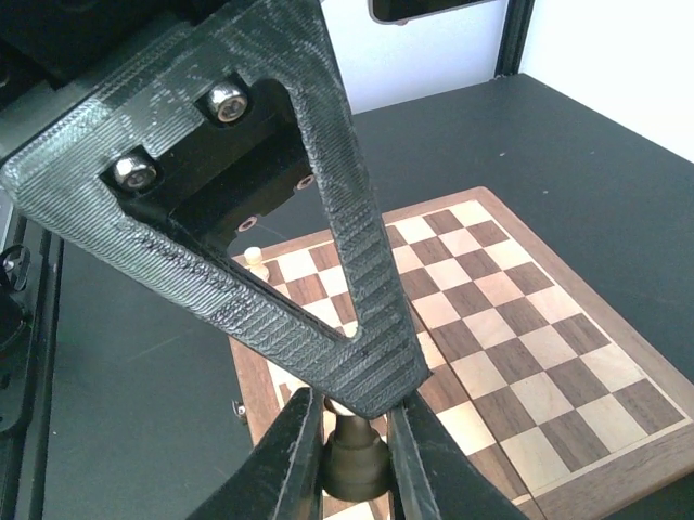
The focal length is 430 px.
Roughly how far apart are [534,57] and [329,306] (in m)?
0.62

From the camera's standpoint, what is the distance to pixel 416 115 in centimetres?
61.9

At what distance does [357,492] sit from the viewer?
83 millimetres

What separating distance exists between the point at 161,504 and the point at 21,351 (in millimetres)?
188

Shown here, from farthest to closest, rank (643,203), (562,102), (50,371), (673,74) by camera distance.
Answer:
(562,102)
(673,74)
(643,203)
(50,371)

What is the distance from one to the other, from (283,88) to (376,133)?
535 millimetres

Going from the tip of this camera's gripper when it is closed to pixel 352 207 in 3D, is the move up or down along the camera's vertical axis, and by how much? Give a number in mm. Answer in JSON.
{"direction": "up", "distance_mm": 43}

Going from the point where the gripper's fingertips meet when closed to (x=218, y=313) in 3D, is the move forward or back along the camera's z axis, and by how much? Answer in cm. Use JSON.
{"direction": "back", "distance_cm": 1.7}

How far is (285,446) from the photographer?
6.4cm

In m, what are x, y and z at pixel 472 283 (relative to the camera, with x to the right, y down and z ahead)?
(0.108, 0.018, 0.354)

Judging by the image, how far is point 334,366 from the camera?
0.08 meters

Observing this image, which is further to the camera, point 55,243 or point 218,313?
point 55,243

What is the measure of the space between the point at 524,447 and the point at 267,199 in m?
0.24

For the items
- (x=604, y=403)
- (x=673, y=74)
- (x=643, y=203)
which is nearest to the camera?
(x=604, y=403)

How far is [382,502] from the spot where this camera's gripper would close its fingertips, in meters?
0.18

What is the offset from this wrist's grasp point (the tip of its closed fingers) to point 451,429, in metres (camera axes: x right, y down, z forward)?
(0.067, 0.074, 0.174)

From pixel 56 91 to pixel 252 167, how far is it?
4.4 cm

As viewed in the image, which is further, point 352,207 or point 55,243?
point 55,243

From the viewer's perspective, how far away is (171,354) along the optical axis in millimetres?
351

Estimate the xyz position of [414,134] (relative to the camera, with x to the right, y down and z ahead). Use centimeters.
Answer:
(9.8, -17.2, 57.8)

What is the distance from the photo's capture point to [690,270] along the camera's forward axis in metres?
0.38

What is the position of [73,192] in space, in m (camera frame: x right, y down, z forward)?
(-0.046, -0.012, 0.072)

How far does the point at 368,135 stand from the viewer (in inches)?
22.96

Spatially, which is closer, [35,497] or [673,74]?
[35,497]

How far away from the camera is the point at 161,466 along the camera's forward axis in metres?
0.29

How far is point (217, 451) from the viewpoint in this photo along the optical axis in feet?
0.96
